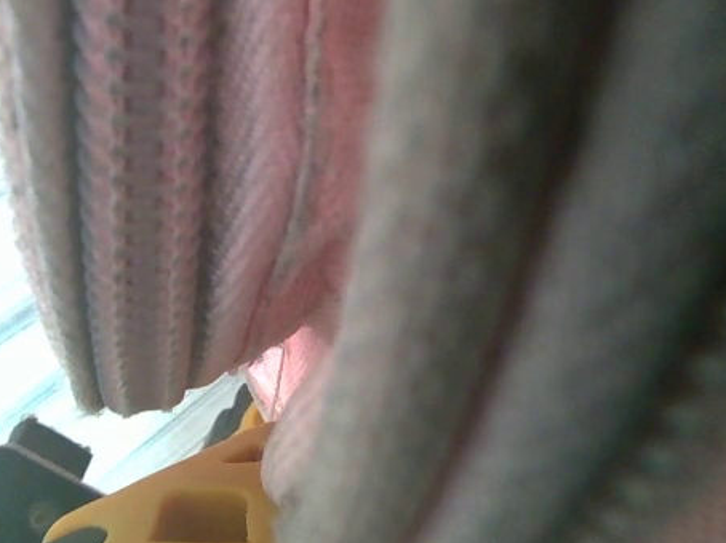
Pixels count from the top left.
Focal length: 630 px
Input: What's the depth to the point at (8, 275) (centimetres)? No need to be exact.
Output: Close to 56cm.
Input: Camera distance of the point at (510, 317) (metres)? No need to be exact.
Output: About 0.04m from the camera.
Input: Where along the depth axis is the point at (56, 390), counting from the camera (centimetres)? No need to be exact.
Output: About 59cm from the camera.
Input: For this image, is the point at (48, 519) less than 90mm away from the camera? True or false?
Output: False.
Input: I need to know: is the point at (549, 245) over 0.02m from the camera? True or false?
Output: True.
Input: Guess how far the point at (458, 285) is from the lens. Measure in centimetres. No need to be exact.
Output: 4cm or so.
